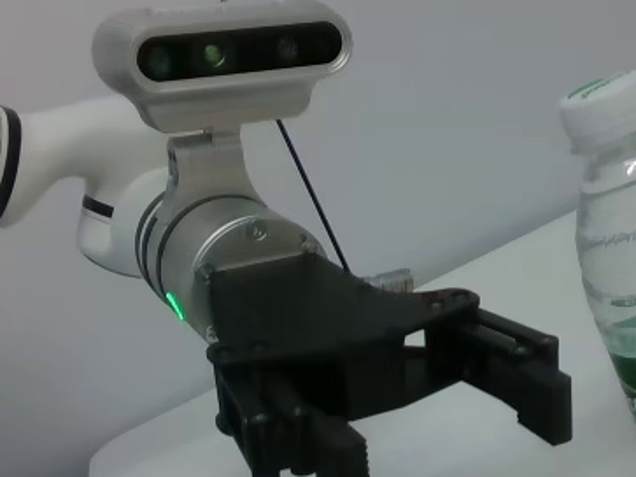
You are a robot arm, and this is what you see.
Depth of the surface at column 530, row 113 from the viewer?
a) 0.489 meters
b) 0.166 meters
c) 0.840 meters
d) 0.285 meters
c
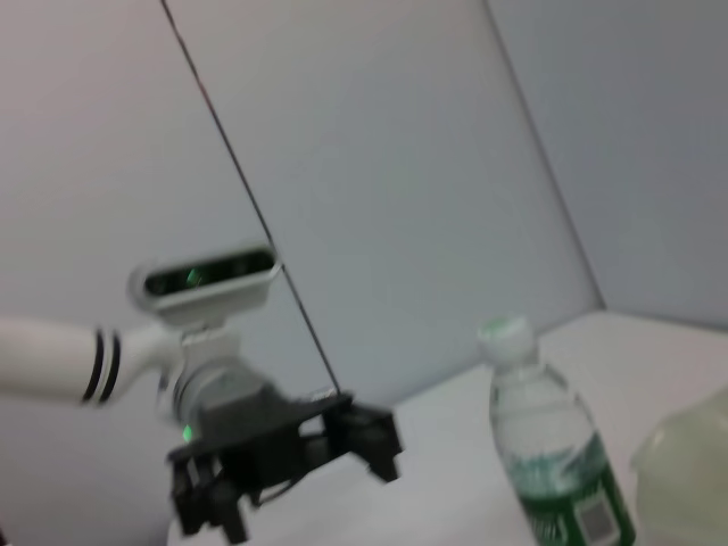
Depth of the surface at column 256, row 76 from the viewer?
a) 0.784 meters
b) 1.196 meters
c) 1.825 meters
a
